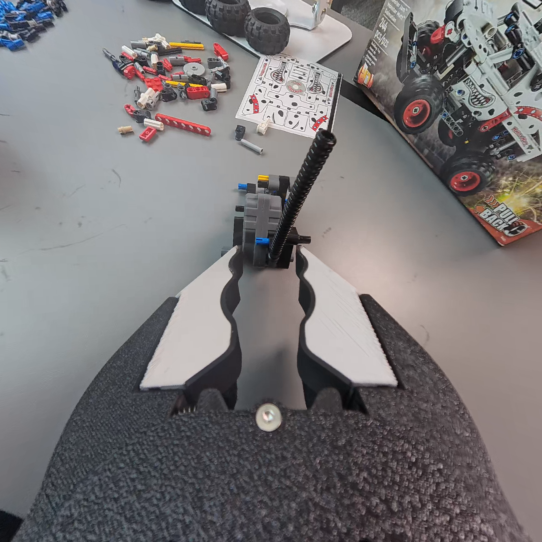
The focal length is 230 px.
[request] Could you estimate how far pixel (20, 160) is from the camera? Give it in centimetres. Leave out the unit.
[reply] 19.3
[request] is pixel (77, 185) closer than 45cm to the camera
[reply] Yes
[request] How distant is pixel (77, 185) from pixel (20, 160)? Give it in centimetres. Leave out the unit.
[reply] 5.4
[request] Depth check: is pixel (468, 256) in front of pixel (537, 482) from the camera's point of view?
[reply] No
[request] Estimate the distance from the camera to pixel (216, 22). Give it in centimetres. Leave out the unit.
[reply] 28.0
